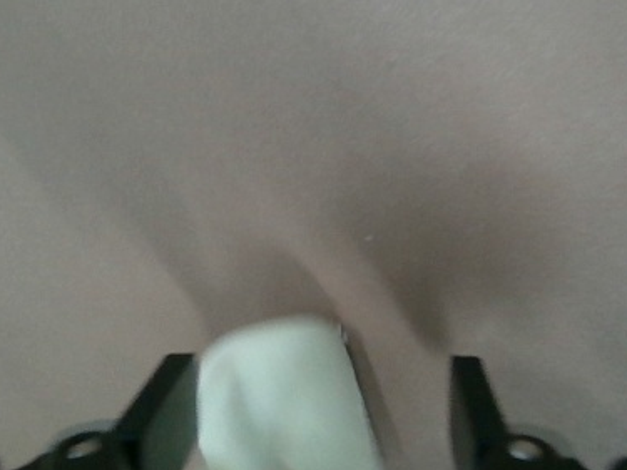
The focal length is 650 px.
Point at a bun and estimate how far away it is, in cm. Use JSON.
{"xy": [291, 440], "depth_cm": 15.7}
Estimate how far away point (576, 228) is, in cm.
16.3
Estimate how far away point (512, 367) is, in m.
0.17
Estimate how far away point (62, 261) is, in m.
0.20
